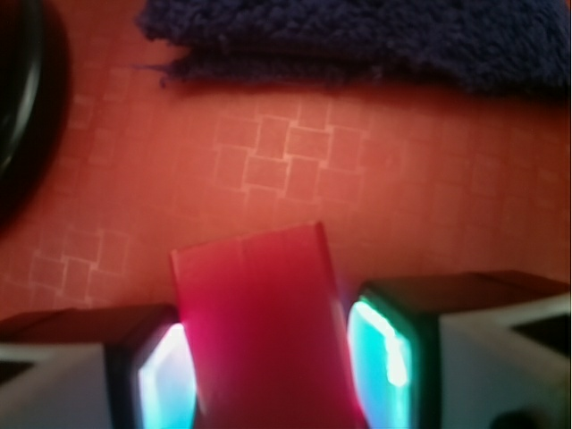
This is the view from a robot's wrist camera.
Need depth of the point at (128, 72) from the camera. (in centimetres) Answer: Close to 7.2 cm.
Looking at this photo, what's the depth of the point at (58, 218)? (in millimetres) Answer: Its depth is about 72 mm.
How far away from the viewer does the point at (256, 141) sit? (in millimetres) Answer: Roughly 69 mm.
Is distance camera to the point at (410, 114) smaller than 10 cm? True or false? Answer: True
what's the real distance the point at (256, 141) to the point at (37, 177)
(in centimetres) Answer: They're about 5.7 cm apart.
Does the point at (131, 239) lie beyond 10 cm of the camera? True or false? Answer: False
